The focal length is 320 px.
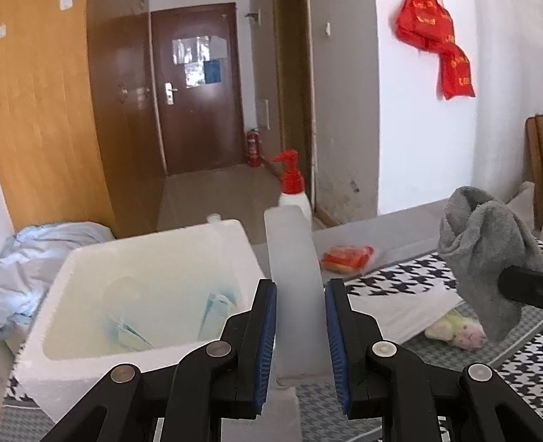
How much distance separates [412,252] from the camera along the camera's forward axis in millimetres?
508

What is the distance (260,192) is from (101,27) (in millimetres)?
2071

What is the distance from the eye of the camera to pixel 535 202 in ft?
5.72

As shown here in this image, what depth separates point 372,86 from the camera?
1.35m

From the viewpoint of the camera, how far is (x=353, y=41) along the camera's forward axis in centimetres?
139.9

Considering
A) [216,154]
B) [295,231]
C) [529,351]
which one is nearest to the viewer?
[295,231]

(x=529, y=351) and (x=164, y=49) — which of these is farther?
(x=164, y=49)

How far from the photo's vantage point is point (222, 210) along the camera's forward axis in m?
2.67

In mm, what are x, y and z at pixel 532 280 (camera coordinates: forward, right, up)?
(119, 131, -32)

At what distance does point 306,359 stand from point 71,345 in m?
0.19

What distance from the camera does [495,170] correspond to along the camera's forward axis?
1.71 meters

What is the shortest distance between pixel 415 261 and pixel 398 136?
1115mm

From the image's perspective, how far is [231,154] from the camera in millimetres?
3872

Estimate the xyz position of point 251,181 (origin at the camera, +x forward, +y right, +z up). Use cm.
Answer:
(330.5, -20.9, 40.7)

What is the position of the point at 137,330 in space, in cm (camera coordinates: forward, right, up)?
(30.7, -14.5, -11.8)

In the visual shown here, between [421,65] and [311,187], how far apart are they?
1.37 meters

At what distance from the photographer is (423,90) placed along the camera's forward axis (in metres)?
1.35

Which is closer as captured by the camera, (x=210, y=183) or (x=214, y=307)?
(x=214, y=307)

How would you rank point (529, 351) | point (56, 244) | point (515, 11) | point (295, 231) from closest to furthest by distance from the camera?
1. point (295, 231)
2. point (529, 351)
3. point (56, 244)
4. point (515, 11)

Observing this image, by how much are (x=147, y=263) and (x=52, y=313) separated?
4.49 inches

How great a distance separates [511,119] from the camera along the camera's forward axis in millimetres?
1582

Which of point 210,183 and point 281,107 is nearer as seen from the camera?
point 281,107

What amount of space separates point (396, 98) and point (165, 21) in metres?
3.02
